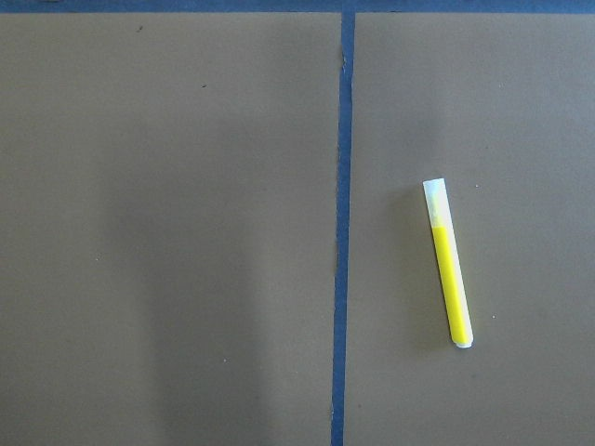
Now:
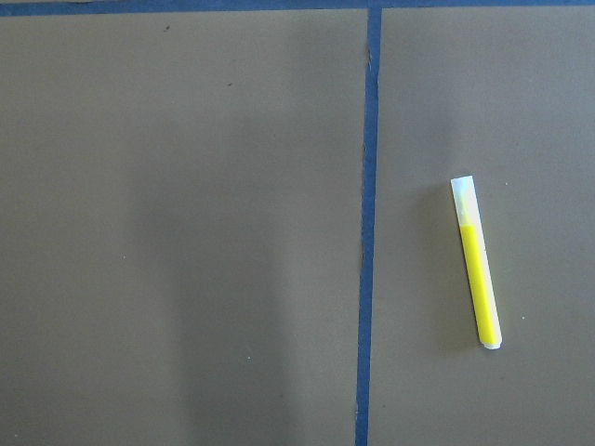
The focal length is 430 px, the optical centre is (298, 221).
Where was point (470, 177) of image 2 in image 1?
[442, 180]
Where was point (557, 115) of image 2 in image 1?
[525, 119]
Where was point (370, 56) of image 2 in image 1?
[344, 59]
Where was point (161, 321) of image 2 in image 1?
[134, 325]
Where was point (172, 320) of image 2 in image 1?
[146, 323]
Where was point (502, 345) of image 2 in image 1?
[473, 344]
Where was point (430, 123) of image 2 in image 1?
[403, 126]
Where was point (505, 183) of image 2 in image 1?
[475, 185]
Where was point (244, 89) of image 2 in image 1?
[218, 91]
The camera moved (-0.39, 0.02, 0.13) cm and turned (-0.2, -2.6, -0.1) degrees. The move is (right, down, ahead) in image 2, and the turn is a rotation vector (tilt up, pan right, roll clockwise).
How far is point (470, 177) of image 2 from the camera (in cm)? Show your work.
In image 1: (442, 180)
Lens distortion: small
Corrected for the turn = (442, 180) rotated by (0.2, 2.6, 0.1) degrees = (464, 178)
Parallax in x = 464 − 470 = -6 px, too small to triangulate
Estimated depth ≈ 32.3 cm
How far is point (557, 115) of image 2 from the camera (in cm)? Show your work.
In image 1: (525, 119)
Lens distortion: small
Corrected for the turn = (525, 119) rotated by (0.2, 2.6, 0.1) degrees = (551, 115)
Parallax in x = 551 − 557 = -6 px, too small to triangulate
Estimated depth ≈ 31.7 cm
